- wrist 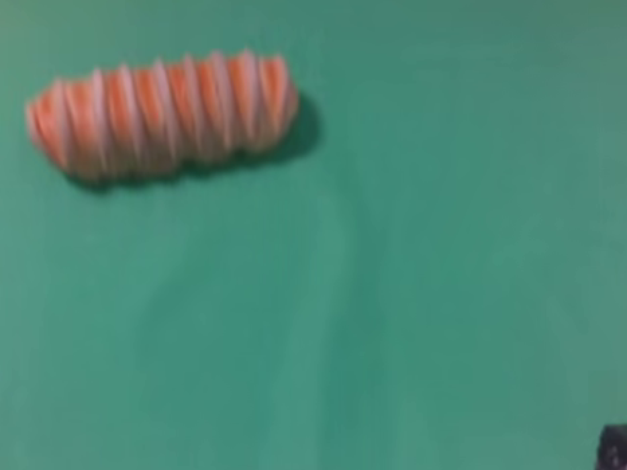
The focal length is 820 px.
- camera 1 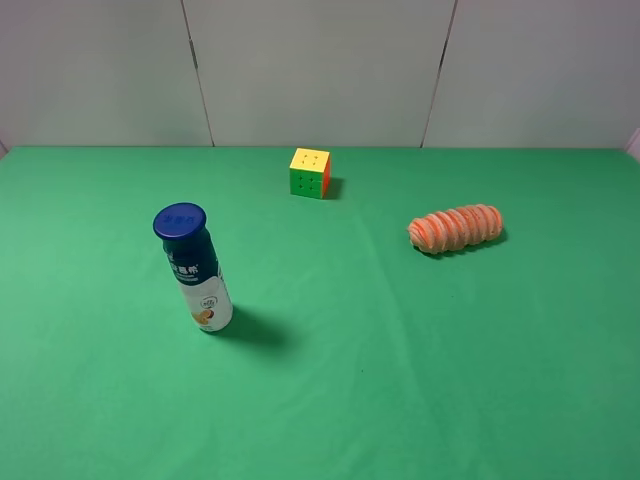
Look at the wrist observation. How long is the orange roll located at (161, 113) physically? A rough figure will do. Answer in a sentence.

I make the orange roll located at (161, 113) about 14 cm.

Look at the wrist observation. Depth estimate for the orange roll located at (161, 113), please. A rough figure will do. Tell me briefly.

About 42 cm from the camera.

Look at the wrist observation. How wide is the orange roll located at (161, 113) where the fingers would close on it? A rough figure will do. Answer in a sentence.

I'd put it at 6 cm.

